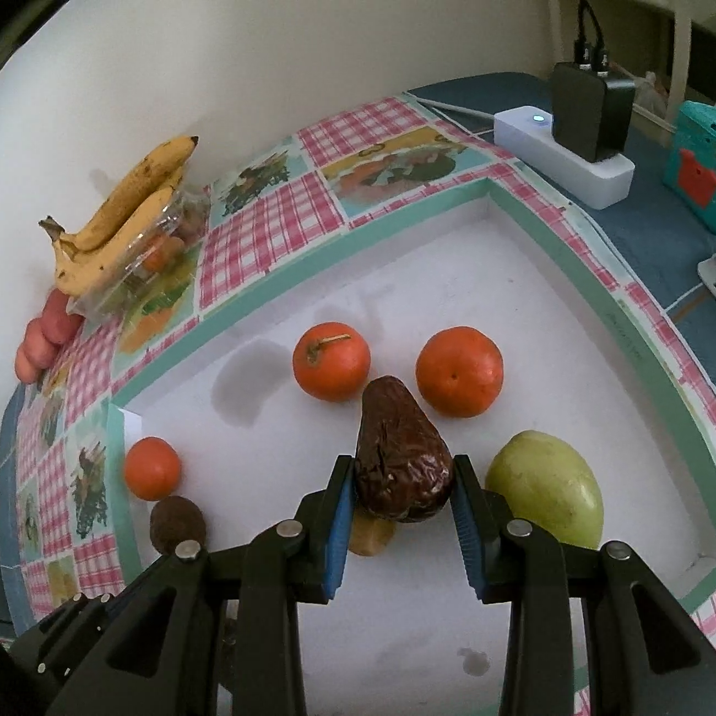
Input: Drawing a vertical divider line midway between the green apple and the dark wrinkled avocado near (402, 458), which side of it is the dark wrinkled avocado on, left or right?
Output: left
Input: Picture this frame reflected across its horizontal center line. On which side of the green apple, left or right, does the dark wrinkled avocado land?
Output: left
